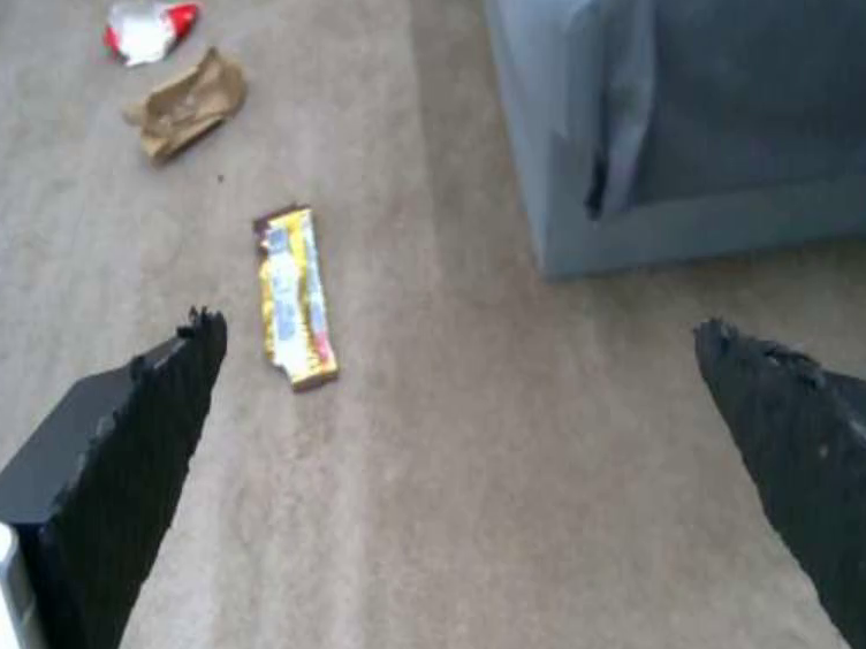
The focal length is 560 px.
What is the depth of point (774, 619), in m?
0.458
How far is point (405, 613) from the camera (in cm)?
49.8
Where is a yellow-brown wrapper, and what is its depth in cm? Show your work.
Pixel: (295, 298)
Endpoints: (276, 212), (306, 386)
Size in the image = sqrt((306 - 276)**2 + (386 - 212)**2) = 177 px
Real size ~ 20.9 cm
Distance = focal length * real size / size in the image = 560 * 20.9 / 177 = 66.1 cm
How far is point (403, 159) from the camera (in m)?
0.779
